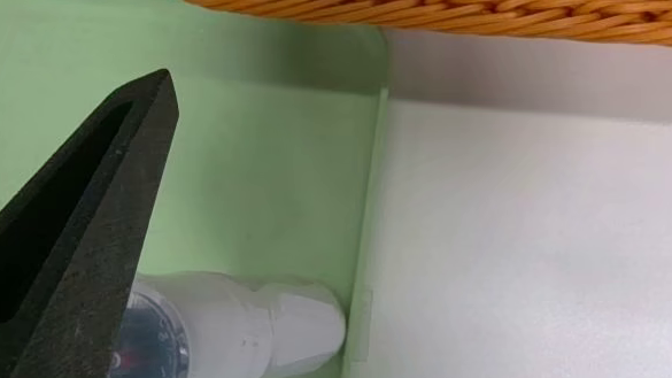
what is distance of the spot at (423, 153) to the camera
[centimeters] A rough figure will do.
I'd say 33 cm.
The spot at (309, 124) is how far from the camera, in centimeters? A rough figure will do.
34 cm from the camera.
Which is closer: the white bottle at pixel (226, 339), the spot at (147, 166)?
The spot at (147, 166) is closer.
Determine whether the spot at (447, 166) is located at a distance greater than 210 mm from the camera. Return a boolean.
true
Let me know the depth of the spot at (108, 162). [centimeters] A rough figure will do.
About 10 cm from the camera.
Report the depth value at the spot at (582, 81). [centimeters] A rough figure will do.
Somewhere near 32 cm.
